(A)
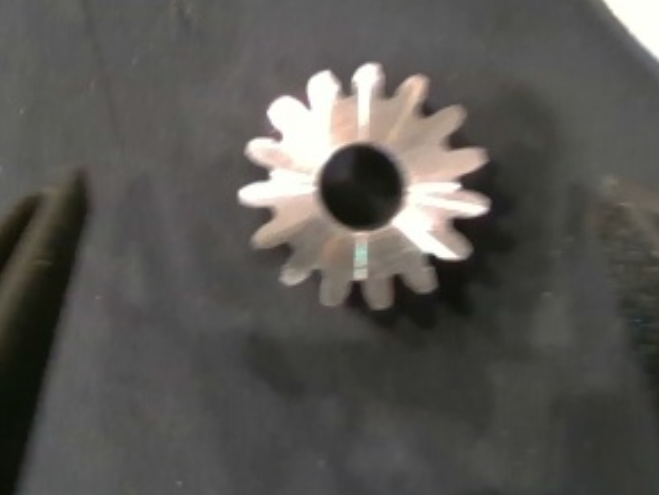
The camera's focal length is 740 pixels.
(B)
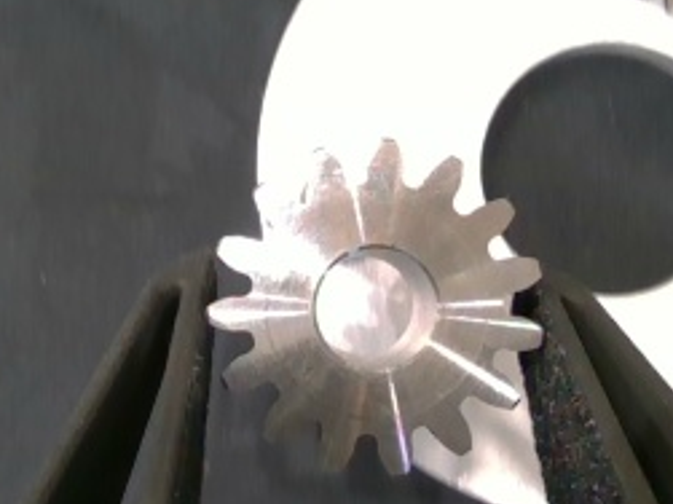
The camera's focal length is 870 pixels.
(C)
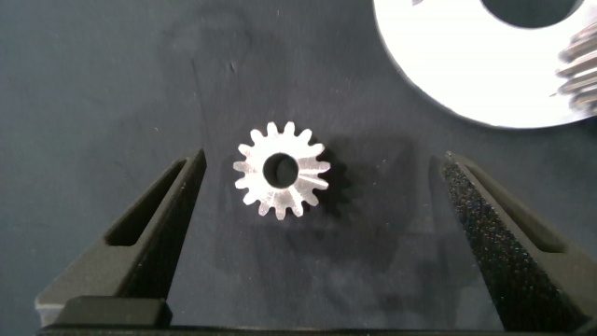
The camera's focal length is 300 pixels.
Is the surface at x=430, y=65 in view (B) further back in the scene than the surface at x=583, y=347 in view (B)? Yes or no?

yes

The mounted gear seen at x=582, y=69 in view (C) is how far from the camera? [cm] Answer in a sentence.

The mounted gear seen at x=582, y=69 in view (C) has a depth from the camera of 13.0 cm.

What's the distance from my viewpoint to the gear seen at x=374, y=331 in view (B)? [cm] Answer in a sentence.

From the look of it, the gear seen at x=374, y=331 in view (B) is 11.0 cm from the camera.

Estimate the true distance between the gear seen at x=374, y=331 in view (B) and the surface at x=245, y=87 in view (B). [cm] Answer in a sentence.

The surface at x=245, y=87 in view (B) lies at a distance from the gear seen at x=374, y=331 in view (B) of about 9.0 cm.

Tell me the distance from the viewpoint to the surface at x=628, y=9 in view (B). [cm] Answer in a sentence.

The surface at x=628, y=9 in view (B) lies at roughly 18.2 cm from the camera.

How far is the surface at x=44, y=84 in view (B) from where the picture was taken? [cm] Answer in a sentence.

The estimated depth of the surface at x=44, y=84 in view (B) from the camera is 18.3 cm.

